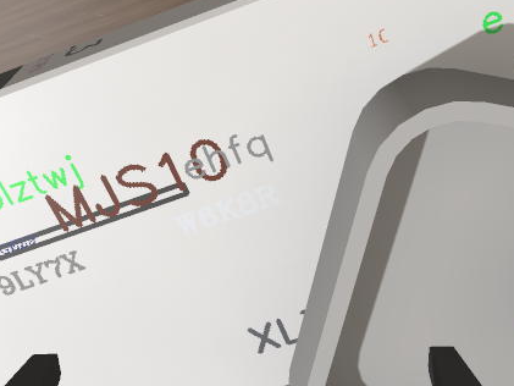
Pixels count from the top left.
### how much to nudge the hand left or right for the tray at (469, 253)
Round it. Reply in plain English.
7cm to the right.

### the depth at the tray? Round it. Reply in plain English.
The depth is 26cm.

